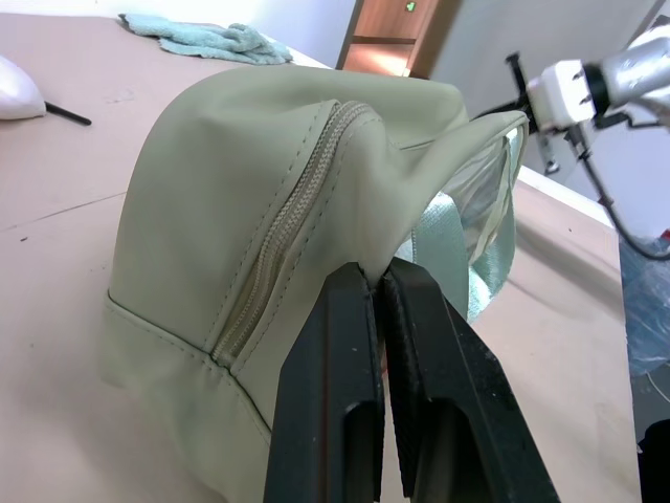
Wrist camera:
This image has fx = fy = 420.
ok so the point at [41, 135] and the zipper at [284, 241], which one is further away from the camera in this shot It would be the point at [41, 135].
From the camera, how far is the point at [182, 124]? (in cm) It's about 13.5 cm away.
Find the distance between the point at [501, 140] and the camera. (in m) Maybe 0.138 m.
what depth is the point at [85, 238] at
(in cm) It's roughly 25.9 cm from the lens.
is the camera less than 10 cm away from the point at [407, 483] yes
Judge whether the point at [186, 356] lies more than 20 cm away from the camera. no
